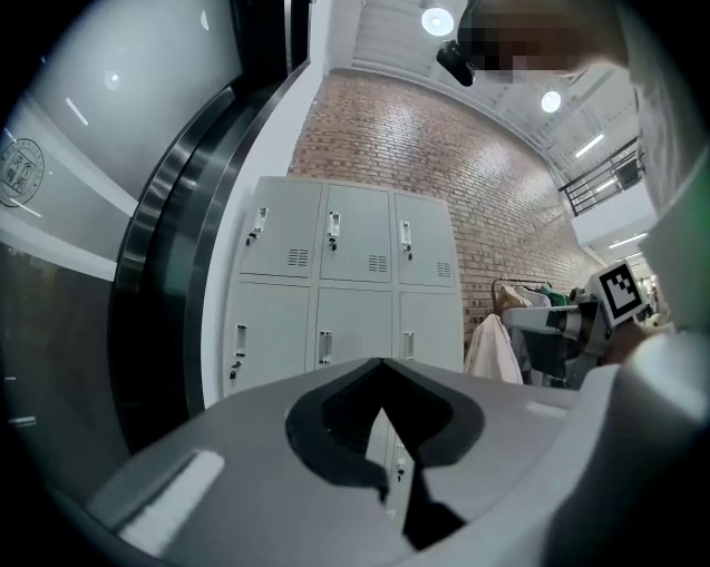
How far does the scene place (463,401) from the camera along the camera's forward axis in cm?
5.1

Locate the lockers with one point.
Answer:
(357, 290)

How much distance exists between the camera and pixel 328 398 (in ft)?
0.20

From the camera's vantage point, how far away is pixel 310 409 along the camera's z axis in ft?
0.18

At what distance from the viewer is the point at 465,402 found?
0.05 metres
